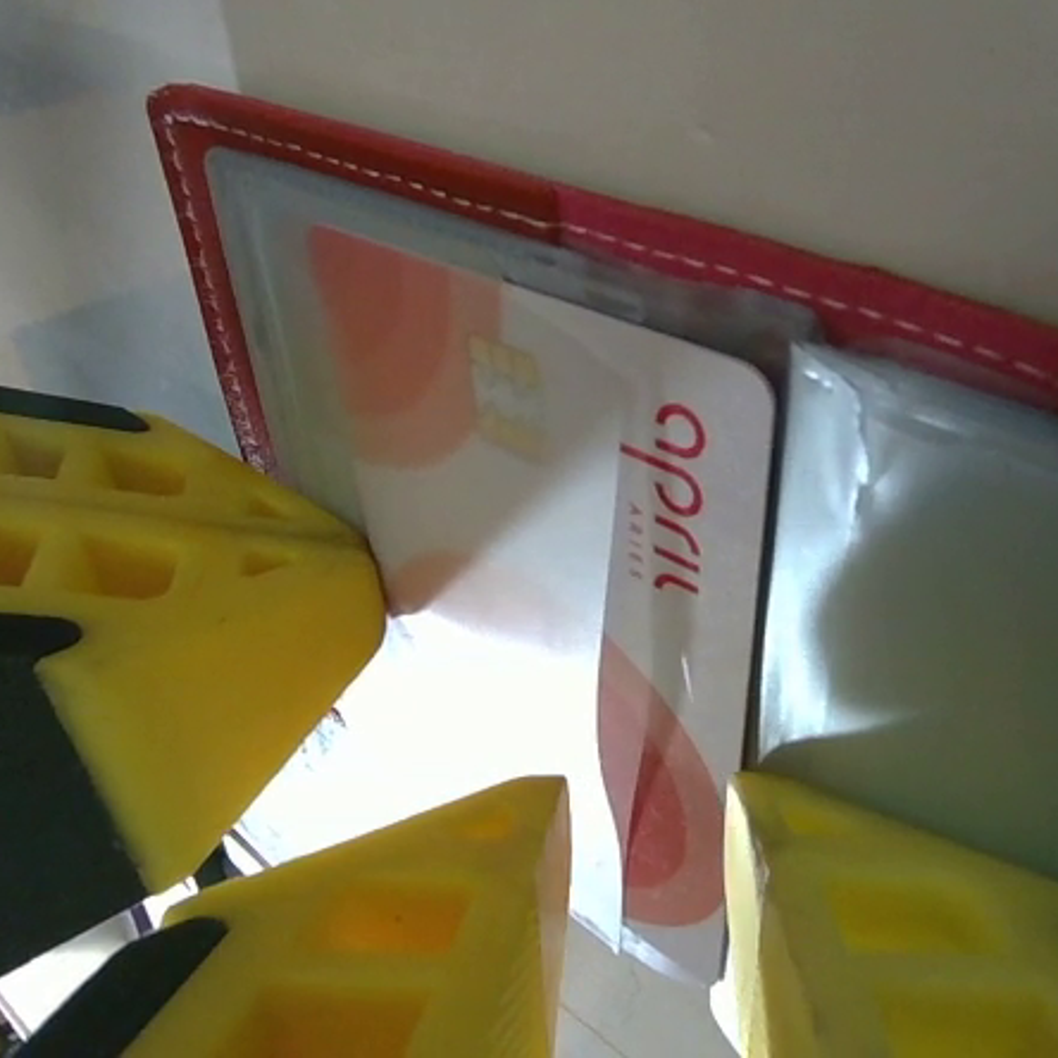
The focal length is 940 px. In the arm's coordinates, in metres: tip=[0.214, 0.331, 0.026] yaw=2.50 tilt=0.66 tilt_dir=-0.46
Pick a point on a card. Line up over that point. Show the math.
Card: at (573, 561)
Where the gripper would land: (687, 779)
Gap right in the picture: about -0.016 m
Gap up in the picture: about 0.022 m
Picture right, in the arm's axes = (cos(yaw), sin(yaw)) = (cos(2.50), sin(2.50)) = (-0.801, 0.598)
Picture up, in the arm's axes = (-sin(yaw), cos(yaw)) = (-0.598, -0.801)
Move = gap right * picture right + gap up * picture up = -0.016 * (-0.801, 0.598) + 0.022 * (-0.598, -0.801) = (0.000, -0.027) m
Goal = tip + move = (0.214, 0.331) + (0.000, -0.027) = (0.214, 0.304) m
Distance to move = sqrt(0.000^2 + (-0.027)^2) = 0.027 m
Already lined up (within 0.02 m)? 0.027 >= 0.02, so no
